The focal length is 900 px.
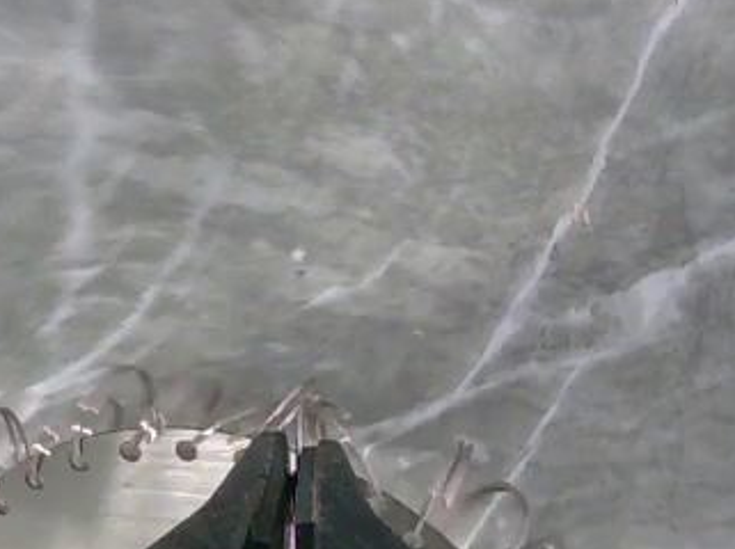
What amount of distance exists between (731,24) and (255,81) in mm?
114

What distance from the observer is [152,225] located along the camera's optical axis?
0.734 ft

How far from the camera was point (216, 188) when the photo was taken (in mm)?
223

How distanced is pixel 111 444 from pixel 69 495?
0.054ft

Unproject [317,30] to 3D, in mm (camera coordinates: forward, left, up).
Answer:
(226, 13, 59)

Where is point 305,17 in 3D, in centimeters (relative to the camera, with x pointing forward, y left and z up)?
(22.6, 1.5, 6.3)

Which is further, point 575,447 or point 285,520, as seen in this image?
point 575,447

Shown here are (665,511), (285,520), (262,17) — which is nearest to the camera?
(285,520)

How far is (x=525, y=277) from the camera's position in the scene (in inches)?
8.47

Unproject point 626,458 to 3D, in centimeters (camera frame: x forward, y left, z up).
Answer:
(20.9, -6.0, -4.3)

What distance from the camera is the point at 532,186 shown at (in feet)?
0.71

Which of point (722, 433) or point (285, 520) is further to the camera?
point (722, 433)

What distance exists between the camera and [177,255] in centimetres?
22.2

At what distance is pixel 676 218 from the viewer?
0.21m

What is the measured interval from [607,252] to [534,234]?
1.8 cm

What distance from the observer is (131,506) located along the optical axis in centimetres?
21.6

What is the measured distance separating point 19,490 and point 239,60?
0.12 meters

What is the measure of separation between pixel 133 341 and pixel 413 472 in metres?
0.08

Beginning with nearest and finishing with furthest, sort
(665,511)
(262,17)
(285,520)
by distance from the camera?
(285,520) < (665,511) < (262,17)

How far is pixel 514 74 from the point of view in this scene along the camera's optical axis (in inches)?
8.69

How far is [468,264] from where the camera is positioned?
0.22m

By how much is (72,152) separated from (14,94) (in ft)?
0.07

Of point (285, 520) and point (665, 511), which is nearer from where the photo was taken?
point (285, 520)
